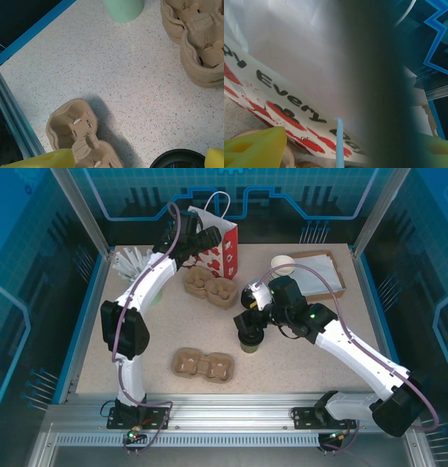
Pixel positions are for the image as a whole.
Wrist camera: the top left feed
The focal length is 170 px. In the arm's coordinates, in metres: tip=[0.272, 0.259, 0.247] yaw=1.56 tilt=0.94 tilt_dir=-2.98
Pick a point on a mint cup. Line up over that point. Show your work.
Mint cup: at (121, 3)
Where the gripper would land: (162, 167)
Error right in the picture: about -0.082 m
Error up in the picture: about 0.385 m
Picture right, in the arm's axes = (cos(yaw), sin(yaw)) = (cos(1.56), sin(1.56)) = (0.011, 1.000)
Picture up, in the arm's axes = (-sin(yaw), cos(yaw)) = (-1.000, 0.011)
Move = error right * picture right + error up * picture up = -0.082 * (0.011, 1.000) + 0.385 * (-1.000, 0.011) = (-0.386, -0.078) m
Target = tip + move = (0.272, 0.259) + (-0.386, -0.078) = (-0.114, 0.181) m
Length of the move = sqrt((-0.386)^2 + (-0.078)^2) = 0.394 m
Lined up before the move (within 0.02 m)? 0.394 >= 0.02, so no
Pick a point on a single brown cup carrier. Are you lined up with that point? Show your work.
Single brown cup carrier: at (86, 155)
Where the gripper would land: (162, 167)
Error right in the picture: about -0.144 m
Error up in the picture: about 0.026 m
Picture right, in the arm's axes = (cos(yaw), sin(yaw)) = (cos(1.56), sin(1.56)) = (0.011, 1.000)
Picture up, in the arm's axes = (-sin(yaw), cos(yaw)) = (-1.000, 0.011)
Move = error right * picture right + error up * picture up = -0.144 * (0.011, 1.000) + 0.026 * (-1.000, 0.011) = (-0.028, -0.144) m
Target = tip + move = (0.272, 0.259) + (-0.028, -0.144) = (0.244, 0.115) m
Length of the move = sqrt((-0.028)^2 + (-0.144)^2) = 0.147 m
Lined up (within 0.02 m)? 0.147 >= 0.02, so no
